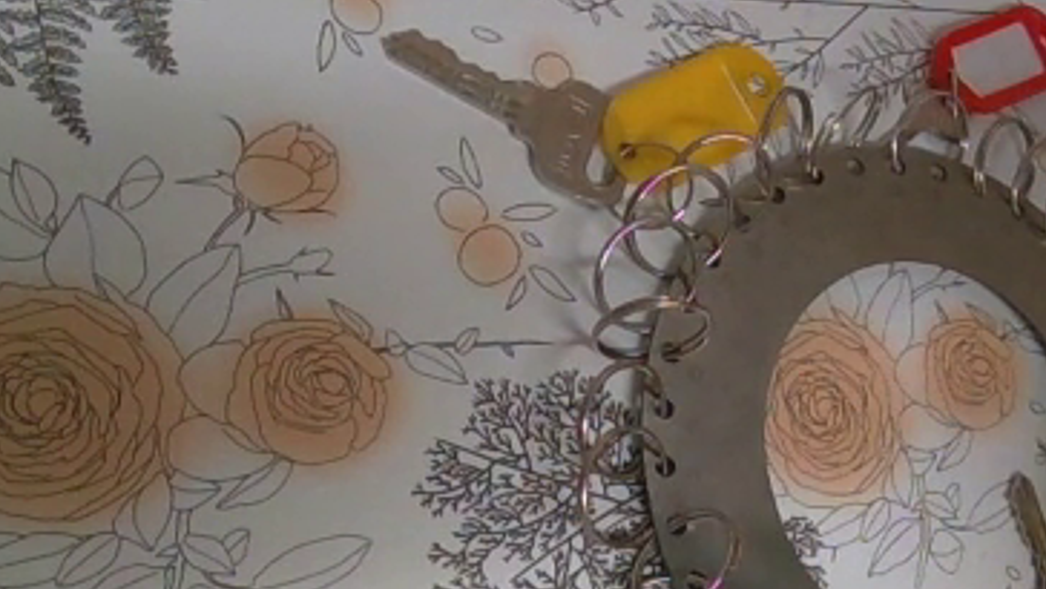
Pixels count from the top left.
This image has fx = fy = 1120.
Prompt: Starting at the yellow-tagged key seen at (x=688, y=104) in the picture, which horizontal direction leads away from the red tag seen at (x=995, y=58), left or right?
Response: left

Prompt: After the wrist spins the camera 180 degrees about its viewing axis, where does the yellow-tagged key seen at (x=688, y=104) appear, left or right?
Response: left

